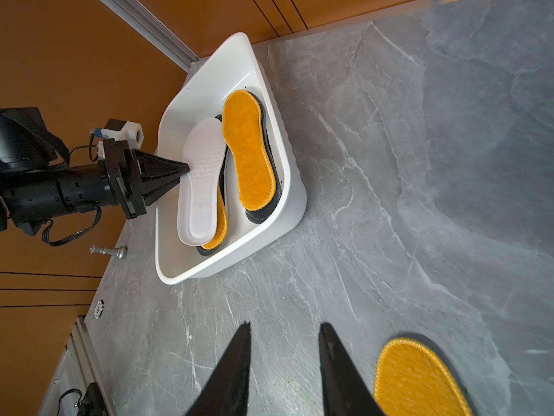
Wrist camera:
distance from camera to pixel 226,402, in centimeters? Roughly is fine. 6 centimeters.
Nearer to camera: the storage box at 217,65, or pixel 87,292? The storage box at 217,65.
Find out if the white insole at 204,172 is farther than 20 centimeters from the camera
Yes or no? Yes.
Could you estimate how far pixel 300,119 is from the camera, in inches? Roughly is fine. 14 inches.
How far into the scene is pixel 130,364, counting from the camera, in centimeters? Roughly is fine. 45 centimeters.
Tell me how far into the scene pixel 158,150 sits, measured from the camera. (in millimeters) 451 millimeters.
